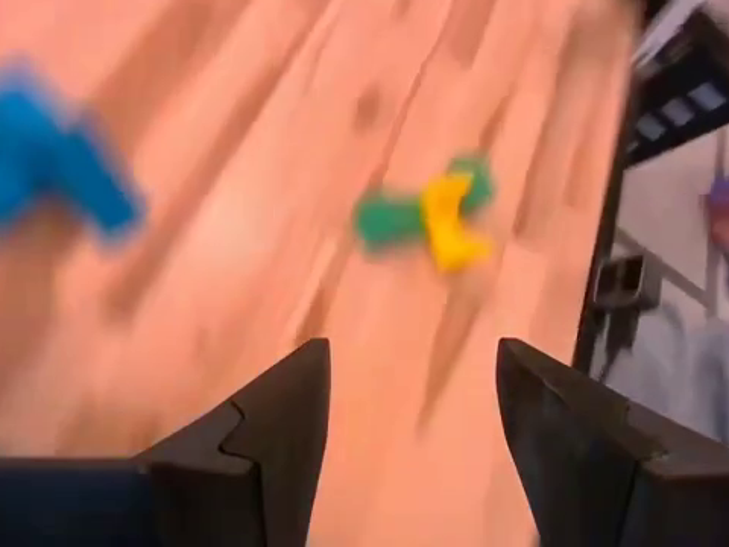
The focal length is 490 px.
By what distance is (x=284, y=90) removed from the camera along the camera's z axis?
13.79 inches

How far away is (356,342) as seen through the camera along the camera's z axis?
1.085 ft

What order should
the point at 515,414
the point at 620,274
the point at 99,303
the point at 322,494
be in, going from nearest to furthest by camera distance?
the point at 515,414
the point at 99,303
the point at 322,494
the point at 620,274

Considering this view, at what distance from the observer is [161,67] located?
313 mm

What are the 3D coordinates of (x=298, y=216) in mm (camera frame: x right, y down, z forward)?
(-44, -38, 333)

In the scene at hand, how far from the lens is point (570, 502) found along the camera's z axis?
0.247ft

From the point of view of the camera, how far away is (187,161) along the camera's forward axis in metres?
0.307

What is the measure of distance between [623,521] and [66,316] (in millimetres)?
273

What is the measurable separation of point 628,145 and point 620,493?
0.565 meters

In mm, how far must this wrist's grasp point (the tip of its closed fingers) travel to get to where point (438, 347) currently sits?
257

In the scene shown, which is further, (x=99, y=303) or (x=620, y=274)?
(x=620, y=274)

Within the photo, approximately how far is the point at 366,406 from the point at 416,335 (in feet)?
0.210

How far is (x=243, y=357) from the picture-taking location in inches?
11.63

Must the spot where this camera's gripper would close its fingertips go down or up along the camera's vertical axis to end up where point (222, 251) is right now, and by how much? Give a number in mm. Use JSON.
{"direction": "up", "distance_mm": 34}

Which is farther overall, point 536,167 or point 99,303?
point 536,167

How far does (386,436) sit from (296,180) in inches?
7.21

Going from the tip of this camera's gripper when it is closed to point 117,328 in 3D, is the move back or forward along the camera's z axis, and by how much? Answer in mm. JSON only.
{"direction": "forward", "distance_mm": 159}

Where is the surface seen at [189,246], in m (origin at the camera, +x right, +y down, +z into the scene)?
(-0.105, -0.016, 0.296)

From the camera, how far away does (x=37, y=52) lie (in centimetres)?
28.2

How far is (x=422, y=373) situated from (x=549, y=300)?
5.80 inches

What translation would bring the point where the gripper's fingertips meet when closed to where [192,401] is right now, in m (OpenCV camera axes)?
(-0.109, 0.052, 0.168)

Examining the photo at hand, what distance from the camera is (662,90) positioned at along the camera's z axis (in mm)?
687

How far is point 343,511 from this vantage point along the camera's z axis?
30.1cm

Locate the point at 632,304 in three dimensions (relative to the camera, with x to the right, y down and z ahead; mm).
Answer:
(232, 27, 418)

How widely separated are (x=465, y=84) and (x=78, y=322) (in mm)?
356

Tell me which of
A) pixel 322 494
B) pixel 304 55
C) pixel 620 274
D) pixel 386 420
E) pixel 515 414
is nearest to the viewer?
pixel 515 414

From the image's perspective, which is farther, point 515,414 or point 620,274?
point 620,274
